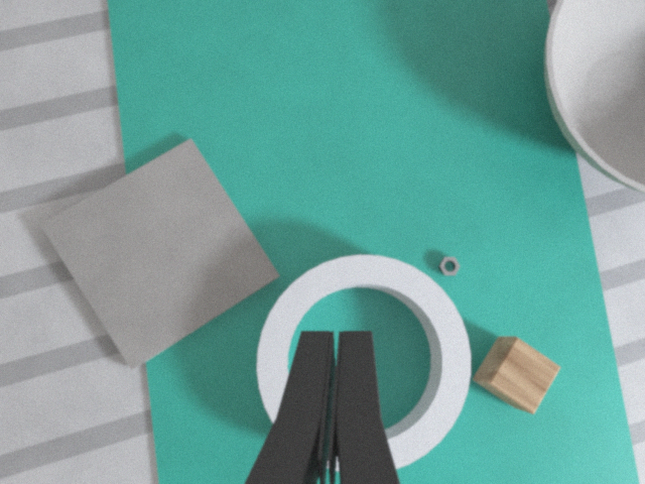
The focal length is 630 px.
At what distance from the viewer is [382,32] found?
0.356 meters

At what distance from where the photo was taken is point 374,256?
0.314 m

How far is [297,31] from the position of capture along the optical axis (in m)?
0.353

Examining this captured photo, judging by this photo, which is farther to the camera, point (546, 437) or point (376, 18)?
point (376, 18)

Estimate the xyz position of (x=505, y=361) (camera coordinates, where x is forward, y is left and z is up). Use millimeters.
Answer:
(308, -90, -59)

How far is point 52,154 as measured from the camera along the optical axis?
1.103 ft

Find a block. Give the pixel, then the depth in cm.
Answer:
(516,373), 30.7 cm

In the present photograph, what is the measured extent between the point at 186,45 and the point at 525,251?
21.6 centimetres

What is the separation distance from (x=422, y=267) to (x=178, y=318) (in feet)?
0.423

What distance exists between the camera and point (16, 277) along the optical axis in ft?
1.071

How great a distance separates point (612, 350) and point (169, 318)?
23.7 cm

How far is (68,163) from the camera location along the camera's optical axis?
1.102ft

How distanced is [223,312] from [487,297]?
14.0cm

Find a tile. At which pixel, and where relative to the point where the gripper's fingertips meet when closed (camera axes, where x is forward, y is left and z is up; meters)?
[159,252], offset (0.181, 0.085, 0.019)

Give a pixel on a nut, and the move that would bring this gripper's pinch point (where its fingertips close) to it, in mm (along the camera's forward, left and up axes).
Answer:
[453, 262], offset (193, -67, 13)

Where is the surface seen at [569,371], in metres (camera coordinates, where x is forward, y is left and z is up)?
(0.337, -0.134, -0.070)

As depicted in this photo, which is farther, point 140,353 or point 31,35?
point 31,35

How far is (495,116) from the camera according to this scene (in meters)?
0.354

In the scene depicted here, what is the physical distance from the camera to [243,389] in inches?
12.77

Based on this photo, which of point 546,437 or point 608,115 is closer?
point 546,437
